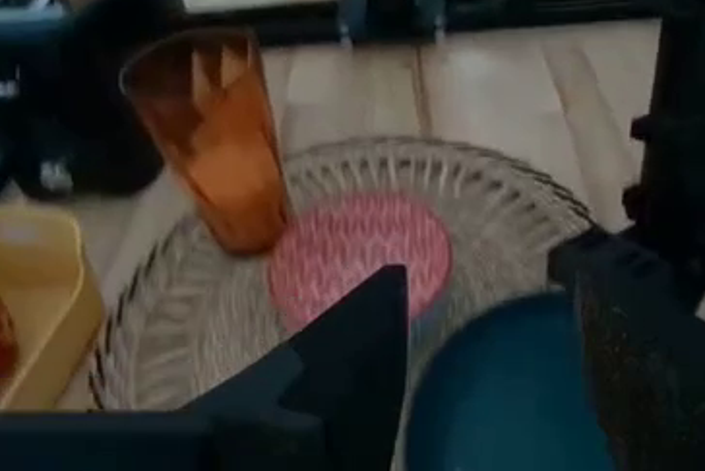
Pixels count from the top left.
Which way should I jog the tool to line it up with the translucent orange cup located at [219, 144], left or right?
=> left
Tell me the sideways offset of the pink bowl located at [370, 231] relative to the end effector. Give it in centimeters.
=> left 6.2
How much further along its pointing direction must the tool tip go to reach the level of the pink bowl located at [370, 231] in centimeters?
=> 29.7
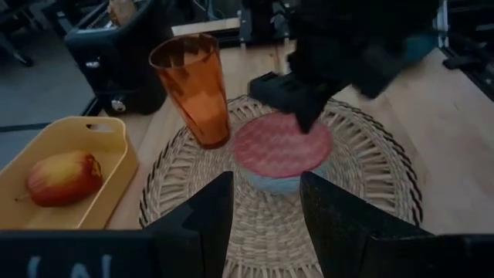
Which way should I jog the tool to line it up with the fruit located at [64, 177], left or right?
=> left
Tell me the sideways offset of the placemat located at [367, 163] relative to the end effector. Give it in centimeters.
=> right 15.7
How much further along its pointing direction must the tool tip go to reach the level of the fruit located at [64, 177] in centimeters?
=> 20.4
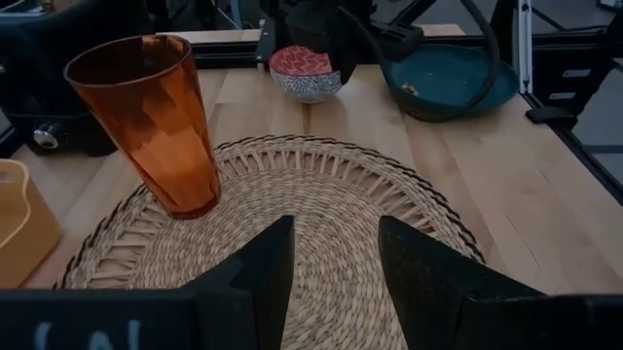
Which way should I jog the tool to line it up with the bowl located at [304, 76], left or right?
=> left
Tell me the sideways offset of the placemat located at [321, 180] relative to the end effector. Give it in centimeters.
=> left 0.2
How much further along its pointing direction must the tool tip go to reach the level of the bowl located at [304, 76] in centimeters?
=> 35.5
